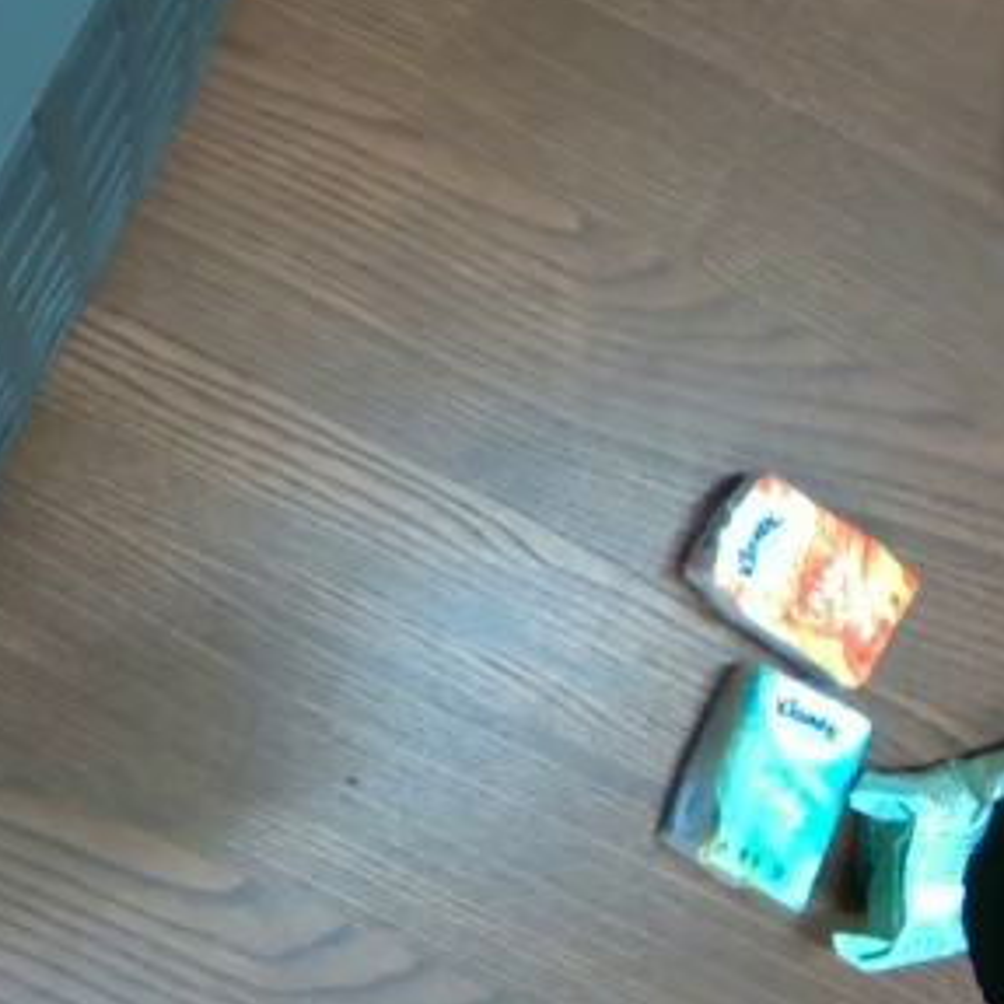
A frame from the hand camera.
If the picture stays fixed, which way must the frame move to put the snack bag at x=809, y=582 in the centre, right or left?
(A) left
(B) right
(B) right

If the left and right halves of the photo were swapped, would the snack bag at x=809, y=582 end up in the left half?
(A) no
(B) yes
(B) yes

